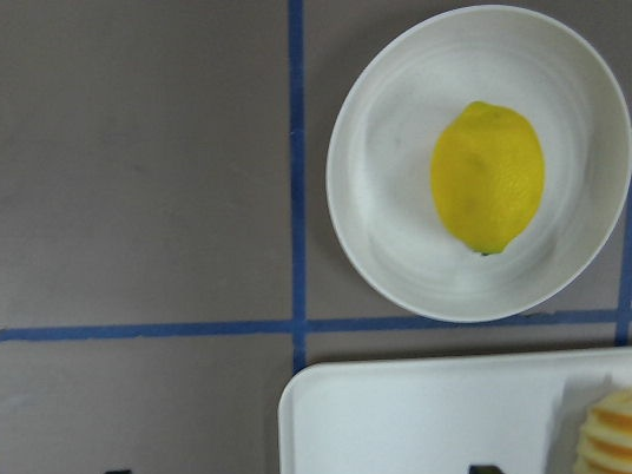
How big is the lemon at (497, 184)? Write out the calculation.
Real size ≈ 7.3 cm
Edges: (442, 132), (532, 217)
Size in the image = √((532 − 442)² + (217 − 132)²) = 124 px
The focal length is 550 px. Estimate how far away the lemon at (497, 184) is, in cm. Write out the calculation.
Depth = focal length × real size ÷ size in the image = 550 × 7.3 ÷ 124 = 32.4 cm
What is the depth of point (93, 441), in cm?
41.3
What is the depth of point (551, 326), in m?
0.401
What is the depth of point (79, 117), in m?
0.367
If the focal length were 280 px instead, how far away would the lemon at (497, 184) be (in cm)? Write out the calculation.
Depth = focal length × real size ÷ size in the image = 280 × 7.3 ÷ 124 = 16.5 cm
